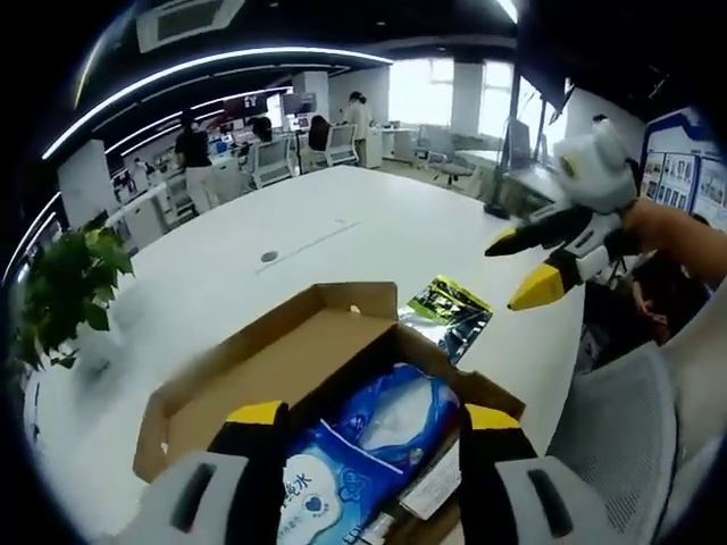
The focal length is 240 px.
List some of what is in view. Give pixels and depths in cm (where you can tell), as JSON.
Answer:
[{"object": "grey mesh chair", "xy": [625, 443]}, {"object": "brown cardboard shoe box", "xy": [256, 370], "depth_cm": 24.8}, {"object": "white table", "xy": [340, 227], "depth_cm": 57.1}, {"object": "potted plant", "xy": [68, 284]}, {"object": "soft blue wet-wipe pack", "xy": [354, 457], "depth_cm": 17.4}]

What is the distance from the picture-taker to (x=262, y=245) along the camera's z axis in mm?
521

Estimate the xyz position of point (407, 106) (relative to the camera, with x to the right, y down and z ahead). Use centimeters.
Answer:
(65.6, -386.2, 369.4)

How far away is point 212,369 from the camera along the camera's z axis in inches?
9.73

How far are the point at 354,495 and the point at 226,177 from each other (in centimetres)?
305.0

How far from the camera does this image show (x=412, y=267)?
0.45m

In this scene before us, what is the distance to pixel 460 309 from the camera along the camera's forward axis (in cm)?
37.0

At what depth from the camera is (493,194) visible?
0.84 meters

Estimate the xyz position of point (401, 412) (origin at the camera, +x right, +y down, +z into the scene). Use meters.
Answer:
(0.025, 0.110, 0.207)

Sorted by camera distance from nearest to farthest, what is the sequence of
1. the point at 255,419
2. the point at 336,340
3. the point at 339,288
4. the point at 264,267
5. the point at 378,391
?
the point at 255,419 → the point at 378,391 → the point at 336,340 → the point at 339,288 → the point at 264,267

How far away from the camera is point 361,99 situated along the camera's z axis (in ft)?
8.16

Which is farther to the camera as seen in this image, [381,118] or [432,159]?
[381,118]

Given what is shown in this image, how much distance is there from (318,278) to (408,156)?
4.56 meters

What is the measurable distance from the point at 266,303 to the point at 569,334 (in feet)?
1.79

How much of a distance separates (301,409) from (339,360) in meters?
0.06

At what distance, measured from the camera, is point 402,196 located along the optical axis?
74.0 cm

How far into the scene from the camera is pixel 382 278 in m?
0.43

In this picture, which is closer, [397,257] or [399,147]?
[397,257]
